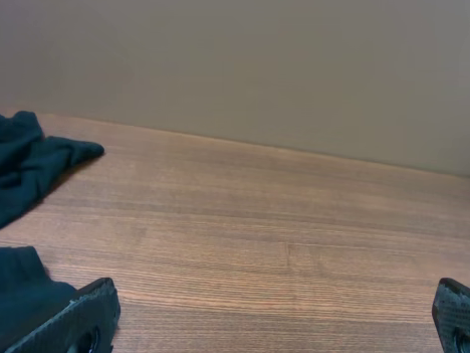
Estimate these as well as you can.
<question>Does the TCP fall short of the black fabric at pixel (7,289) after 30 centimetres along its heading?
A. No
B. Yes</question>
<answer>A</answer>
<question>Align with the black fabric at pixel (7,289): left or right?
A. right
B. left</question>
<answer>B</answer>
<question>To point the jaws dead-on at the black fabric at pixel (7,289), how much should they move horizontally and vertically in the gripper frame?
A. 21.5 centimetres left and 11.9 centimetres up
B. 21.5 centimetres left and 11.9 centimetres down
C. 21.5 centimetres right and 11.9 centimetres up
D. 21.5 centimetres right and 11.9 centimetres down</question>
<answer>B</answer>
